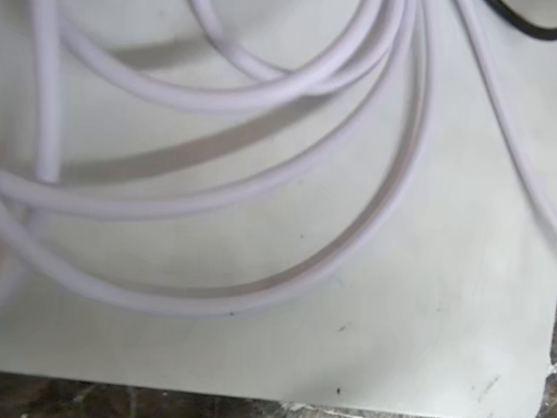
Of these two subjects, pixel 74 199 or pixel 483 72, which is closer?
pixel 74 199

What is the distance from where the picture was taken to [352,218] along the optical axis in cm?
13.5

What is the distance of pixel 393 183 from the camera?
140mm

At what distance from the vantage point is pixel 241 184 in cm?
12.6

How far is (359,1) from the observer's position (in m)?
0.14

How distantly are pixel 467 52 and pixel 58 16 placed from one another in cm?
10.5

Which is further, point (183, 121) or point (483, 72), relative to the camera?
point (483, 72)

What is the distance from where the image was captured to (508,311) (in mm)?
150

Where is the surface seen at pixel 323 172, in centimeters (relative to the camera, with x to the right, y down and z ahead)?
(1.2, -0.8, 13.3)

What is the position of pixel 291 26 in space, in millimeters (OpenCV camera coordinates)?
(5, -41, 133)

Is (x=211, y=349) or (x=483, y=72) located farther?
(x=483, y=72)

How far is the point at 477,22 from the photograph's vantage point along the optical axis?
149 mm

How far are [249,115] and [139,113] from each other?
24 millimetres

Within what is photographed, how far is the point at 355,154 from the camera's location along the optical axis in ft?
0.45

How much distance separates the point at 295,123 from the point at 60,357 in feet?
0.23

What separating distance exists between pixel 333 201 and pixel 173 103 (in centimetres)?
4.2

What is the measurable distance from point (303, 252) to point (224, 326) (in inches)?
1.01

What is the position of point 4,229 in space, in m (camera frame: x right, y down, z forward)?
(-0.050, 0.005, 0.109)

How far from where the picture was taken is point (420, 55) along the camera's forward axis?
146mm

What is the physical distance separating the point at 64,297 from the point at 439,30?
116 millimetres

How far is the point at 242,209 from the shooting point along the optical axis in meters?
0.13
